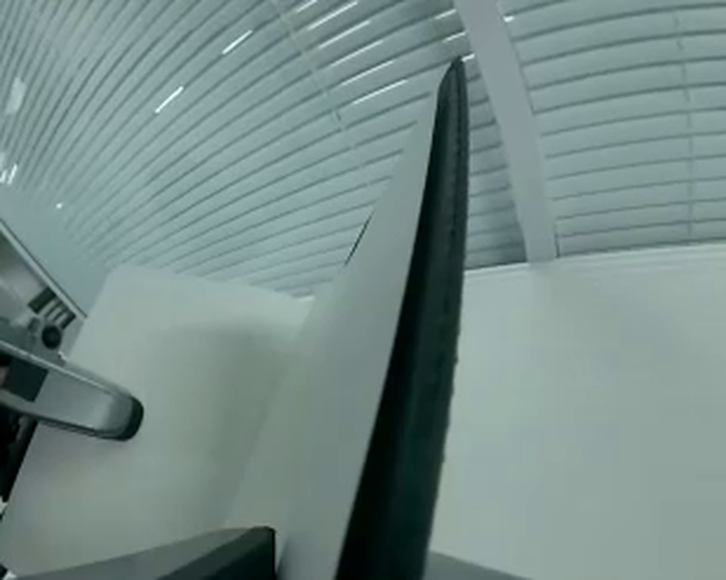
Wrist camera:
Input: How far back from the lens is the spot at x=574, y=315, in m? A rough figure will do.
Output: 0.32m from the camera.
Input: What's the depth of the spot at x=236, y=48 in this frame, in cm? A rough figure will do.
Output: The camera is 37cm from the spot at x=236, y=48.
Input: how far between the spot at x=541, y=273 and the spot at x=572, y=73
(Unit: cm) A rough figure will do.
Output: approx 20cm
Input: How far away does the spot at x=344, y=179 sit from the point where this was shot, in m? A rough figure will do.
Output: 0.45m or so.
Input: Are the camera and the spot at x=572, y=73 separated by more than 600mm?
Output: nope
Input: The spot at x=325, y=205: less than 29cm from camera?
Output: nope
